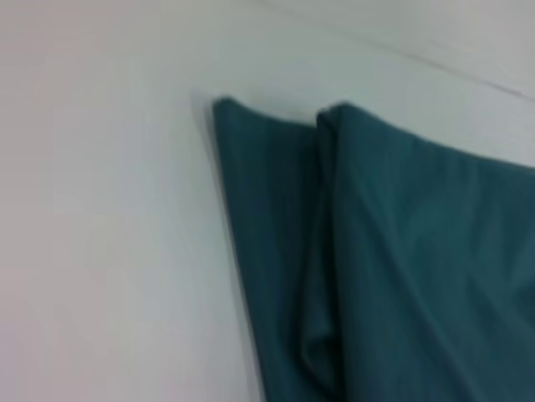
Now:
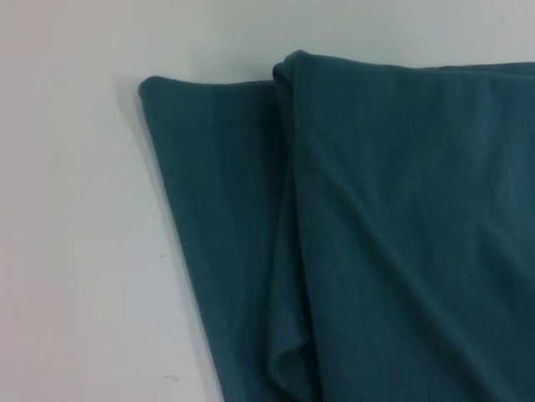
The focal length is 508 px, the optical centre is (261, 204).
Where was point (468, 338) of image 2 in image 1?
[458, 356]
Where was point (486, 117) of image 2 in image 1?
[471, 191]
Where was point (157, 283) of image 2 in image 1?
[211, 263]
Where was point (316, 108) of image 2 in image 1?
[356, 148]
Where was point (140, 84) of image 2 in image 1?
[210, 102]
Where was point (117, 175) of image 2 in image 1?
[186, 168]
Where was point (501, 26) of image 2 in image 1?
[480, 128]
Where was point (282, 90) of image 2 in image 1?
[323, 130]
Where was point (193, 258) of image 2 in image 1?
[242, 248]
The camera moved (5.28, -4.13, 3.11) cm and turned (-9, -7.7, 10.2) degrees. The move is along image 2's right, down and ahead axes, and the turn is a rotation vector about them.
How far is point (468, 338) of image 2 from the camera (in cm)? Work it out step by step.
Match in image 1: (458, 356)
Lens distortion: small
With the camera's turn undone = (458, 356) rotated by (9, 7.7, -10.2) degrees = (552, 235)
Parallax in y = 235 - 338 = -103 px
Pixels from centre = 235 - 204 = 31 px
Depth = (focal length * move down - pixels from centre * move ahead) / parallax = (508 * (-4.13) - 31 * 3.11) / (-103) = (-2098.04 - 96.41) / (-103) = -2194.45 / (-103) = 21.3 cm
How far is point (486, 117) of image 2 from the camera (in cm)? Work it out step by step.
Match in image 1: (471, 191)
Lens distortion: small
With the camera's turn undone = (471, 191) rotated by (9, 7.7, -10.2) degrees = (548, 59)
Parallax in x = 548 - 486 = 62 px
Pixels from centre = 548 - 261 = 287 px
Depth = (focal length * move right - pixels from centre * move ahead) / parallax = (508 * 5.28 - 287 * 3.11) / 62 = (2682.24 - 892.57) / 62 = 1789.67 / 62 = 28.9 cm
